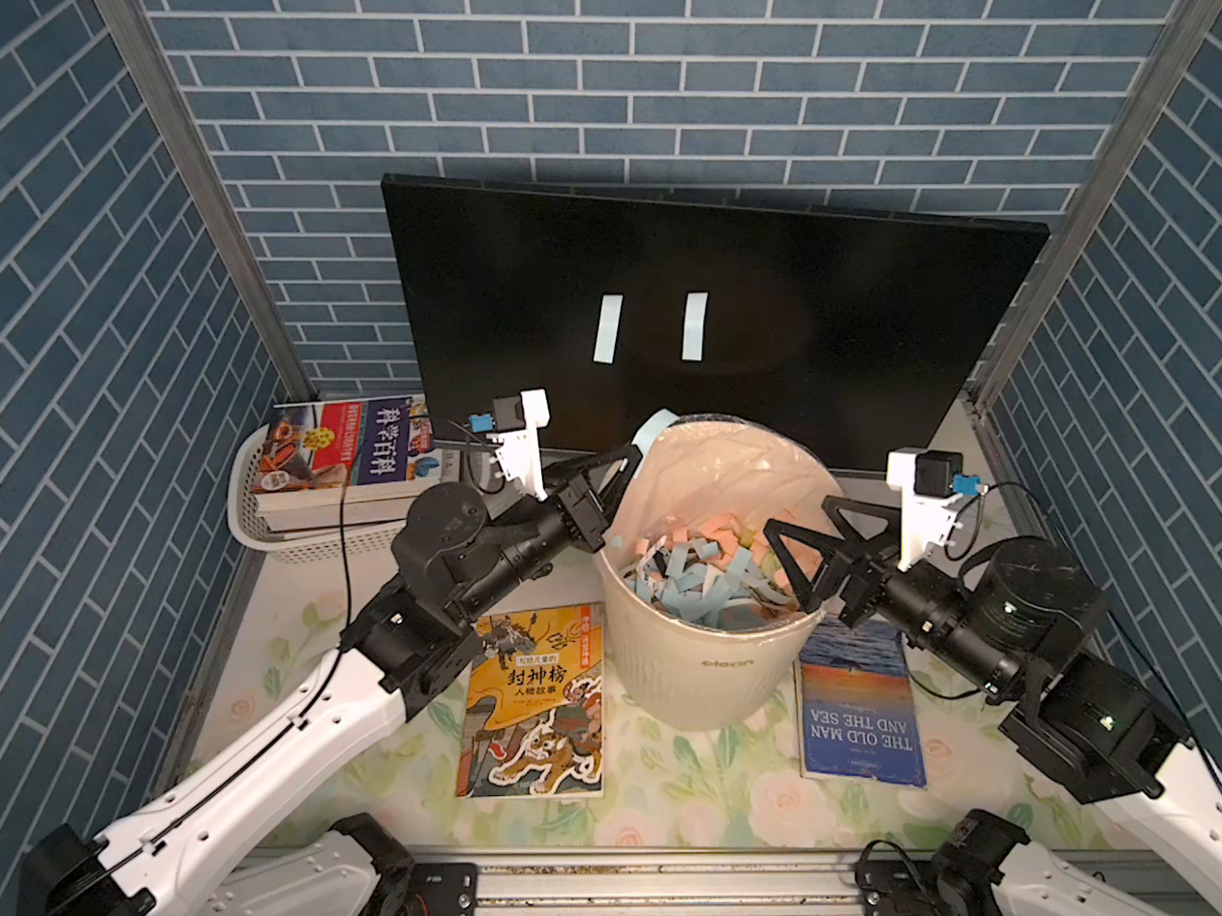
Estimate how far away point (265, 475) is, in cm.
95.8
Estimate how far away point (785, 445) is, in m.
0.775
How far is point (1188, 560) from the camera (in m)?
0.834
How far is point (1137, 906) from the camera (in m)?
0.563
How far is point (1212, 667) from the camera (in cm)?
79.8
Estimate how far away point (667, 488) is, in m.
0.838
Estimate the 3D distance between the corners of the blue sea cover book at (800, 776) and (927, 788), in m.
0.151
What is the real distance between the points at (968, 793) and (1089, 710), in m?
0.433
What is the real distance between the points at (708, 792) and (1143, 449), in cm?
68.9
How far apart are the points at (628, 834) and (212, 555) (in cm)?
67.1
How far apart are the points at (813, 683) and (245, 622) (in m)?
0.754
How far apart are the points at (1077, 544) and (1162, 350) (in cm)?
31.2
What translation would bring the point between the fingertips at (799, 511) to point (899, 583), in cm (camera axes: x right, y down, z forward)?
5.7, 4.9, -7.9
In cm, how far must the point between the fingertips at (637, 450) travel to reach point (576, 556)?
11.0
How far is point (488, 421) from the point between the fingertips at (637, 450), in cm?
14.2
